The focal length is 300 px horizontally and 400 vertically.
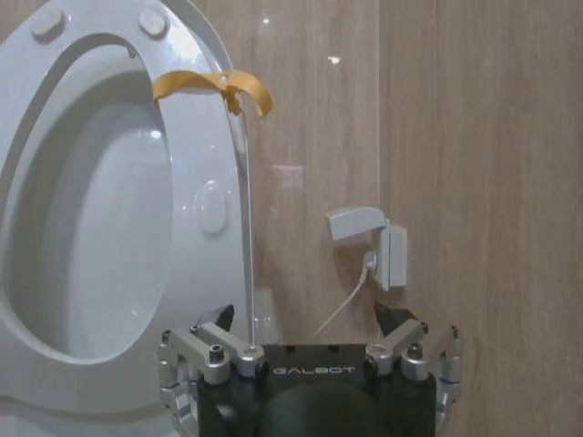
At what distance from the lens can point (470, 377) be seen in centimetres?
40.1

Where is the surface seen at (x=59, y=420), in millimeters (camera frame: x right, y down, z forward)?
(-286, 181, 346)

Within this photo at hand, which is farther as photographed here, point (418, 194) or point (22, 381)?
point (418, 194)

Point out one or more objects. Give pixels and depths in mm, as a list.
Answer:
- wall socket box [378, 247]: 601 mm

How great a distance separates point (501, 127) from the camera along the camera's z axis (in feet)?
1.111

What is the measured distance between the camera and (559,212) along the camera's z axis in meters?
0.272

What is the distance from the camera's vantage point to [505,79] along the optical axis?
33.3cm

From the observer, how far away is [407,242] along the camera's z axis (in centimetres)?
57.6

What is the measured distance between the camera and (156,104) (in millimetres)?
355

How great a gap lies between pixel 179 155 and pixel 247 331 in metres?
0.172

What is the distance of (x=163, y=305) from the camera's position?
1.049 ft

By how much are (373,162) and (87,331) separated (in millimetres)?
564

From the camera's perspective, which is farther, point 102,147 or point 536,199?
point 102,147

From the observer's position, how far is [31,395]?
1.065 feet

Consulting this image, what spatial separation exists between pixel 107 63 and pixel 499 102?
0.504 meters

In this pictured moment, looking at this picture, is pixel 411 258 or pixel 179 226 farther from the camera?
pixel 411 258

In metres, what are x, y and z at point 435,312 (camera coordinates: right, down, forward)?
(0.232, 0.114, 0.484)

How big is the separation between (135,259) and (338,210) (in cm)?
39.1
